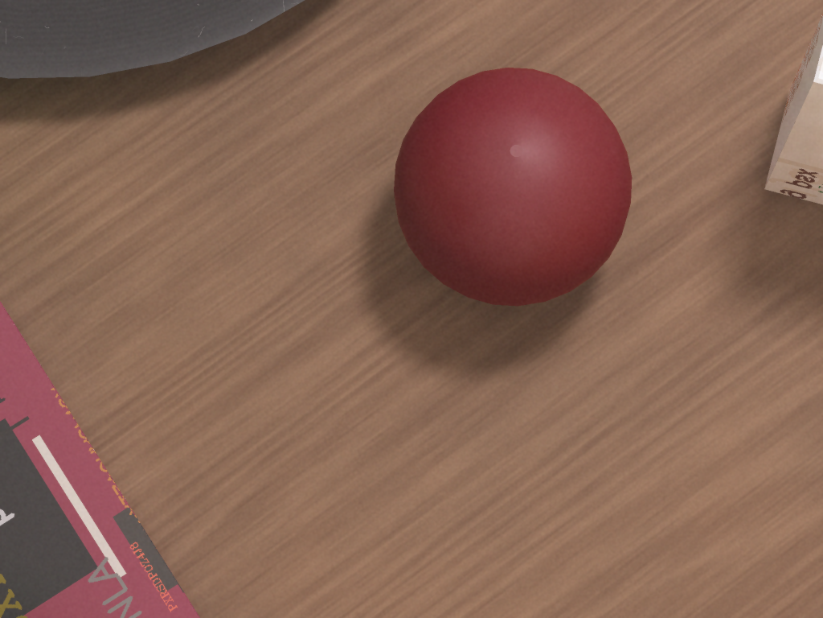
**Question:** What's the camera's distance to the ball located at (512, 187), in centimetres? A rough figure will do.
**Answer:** About 55 centimeters

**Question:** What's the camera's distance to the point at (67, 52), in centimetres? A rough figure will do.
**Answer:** About 60 centimeters

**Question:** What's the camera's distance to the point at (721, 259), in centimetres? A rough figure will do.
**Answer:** About 60 centimeters

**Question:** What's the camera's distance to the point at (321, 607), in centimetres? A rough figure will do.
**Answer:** About 58 centimeters

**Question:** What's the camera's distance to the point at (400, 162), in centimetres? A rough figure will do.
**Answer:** About 57 centimeters

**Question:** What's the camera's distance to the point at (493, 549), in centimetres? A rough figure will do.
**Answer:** About 58 centimeters

